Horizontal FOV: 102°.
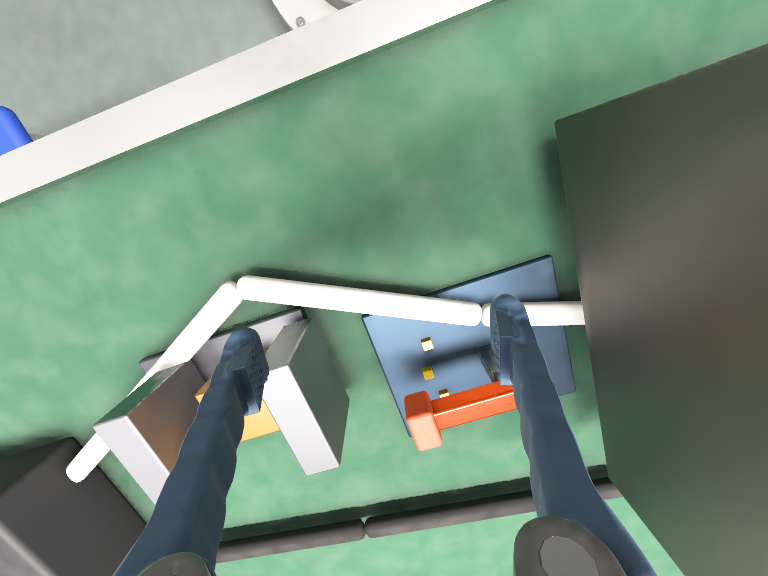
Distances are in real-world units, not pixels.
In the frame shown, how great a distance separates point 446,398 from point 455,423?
2.0cm

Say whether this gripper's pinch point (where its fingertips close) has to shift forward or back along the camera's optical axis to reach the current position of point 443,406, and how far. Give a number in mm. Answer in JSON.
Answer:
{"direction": "forward", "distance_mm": 80}

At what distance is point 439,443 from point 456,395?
40 millimetres

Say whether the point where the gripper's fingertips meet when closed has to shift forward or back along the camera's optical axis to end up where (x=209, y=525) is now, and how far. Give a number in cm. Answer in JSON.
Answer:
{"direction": "back", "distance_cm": 9.1}

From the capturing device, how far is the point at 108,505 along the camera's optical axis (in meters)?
0.364

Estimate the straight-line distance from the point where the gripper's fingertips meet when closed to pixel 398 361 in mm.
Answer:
155

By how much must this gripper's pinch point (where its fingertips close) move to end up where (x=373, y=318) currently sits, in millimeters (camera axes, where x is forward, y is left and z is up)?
(130, 6, -3)

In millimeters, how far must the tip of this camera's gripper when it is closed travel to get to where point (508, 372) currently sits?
71

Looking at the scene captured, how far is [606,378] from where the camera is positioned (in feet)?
0.801

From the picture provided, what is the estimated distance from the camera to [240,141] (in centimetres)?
26.1

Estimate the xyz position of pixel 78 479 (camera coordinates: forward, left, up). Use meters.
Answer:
(0.340, 0.335, -0.210)

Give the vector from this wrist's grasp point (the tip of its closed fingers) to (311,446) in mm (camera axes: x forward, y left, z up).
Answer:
(63, 51, -95)

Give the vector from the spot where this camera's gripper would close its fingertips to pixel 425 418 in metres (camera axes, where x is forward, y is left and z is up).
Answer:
(0.068, -0.037, -0.076)

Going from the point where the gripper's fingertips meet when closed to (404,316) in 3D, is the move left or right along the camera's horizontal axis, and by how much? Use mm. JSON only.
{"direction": "right", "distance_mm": 23}

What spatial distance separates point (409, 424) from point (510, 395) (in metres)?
0.083

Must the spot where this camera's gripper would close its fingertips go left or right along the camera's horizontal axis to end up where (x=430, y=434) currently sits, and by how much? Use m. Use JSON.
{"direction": "right", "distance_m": 0.042}

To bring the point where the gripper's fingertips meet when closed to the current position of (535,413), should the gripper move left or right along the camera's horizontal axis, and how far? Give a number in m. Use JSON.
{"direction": "right", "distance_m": 0.050}

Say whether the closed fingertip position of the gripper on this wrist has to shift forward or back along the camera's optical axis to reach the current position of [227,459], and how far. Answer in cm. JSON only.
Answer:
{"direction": "back", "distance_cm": 6.9}

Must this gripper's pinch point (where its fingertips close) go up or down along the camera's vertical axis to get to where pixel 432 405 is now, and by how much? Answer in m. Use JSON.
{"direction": "down", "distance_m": 0.072}

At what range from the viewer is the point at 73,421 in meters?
0.350
